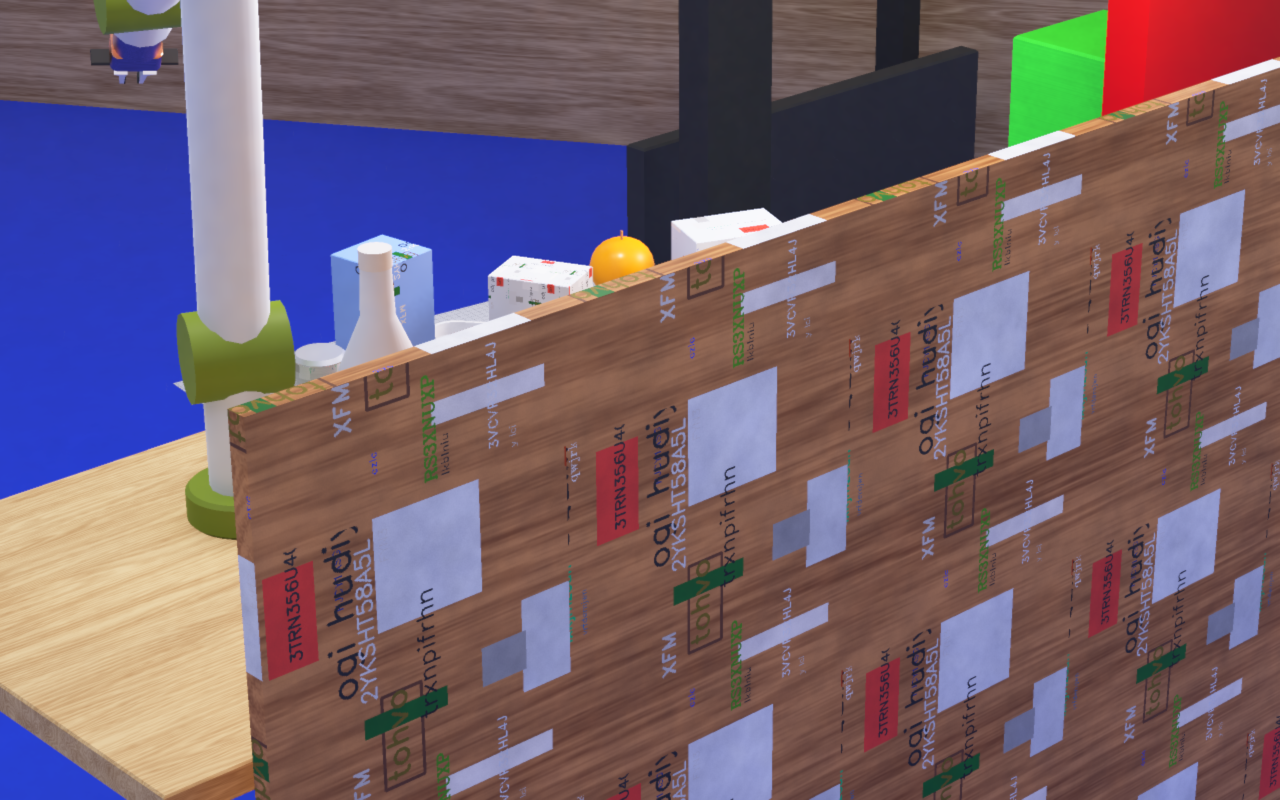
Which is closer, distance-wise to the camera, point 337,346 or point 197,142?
point 197,142

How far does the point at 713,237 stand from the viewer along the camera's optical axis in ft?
10.347

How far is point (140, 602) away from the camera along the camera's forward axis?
2.519 meters

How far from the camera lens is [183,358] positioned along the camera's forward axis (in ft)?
8.573

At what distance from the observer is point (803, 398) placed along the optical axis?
2.347 m

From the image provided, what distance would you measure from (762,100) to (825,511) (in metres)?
2.041

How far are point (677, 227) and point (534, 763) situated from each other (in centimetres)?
106.1

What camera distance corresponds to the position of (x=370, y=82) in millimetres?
5822

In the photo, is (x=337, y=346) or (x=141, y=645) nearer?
(x=141, y=645)

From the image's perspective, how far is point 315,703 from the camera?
2.071m

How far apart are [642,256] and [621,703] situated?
946 mm

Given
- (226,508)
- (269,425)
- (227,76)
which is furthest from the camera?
(226,508)

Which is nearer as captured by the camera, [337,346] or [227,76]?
[227,76]

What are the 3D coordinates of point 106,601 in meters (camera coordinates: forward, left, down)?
(2.521, 0.476, 0.180)

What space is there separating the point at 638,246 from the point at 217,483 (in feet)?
2.295

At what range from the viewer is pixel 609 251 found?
10.349 feet

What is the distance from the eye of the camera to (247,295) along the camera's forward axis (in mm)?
2554

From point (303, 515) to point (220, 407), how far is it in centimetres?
61.6

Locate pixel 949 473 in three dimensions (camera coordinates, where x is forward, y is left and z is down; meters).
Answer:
(2.515, -0.275, 0.065)

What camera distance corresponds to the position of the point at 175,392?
4594 mm

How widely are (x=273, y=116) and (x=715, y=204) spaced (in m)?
1.797

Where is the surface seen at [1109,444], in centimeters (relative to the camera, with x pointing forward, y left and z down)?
(267.2, -44.4, 4.2)

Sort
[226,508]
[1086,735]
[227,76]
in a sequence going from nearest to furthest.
[227,76]
[226,508]
[1086,735]
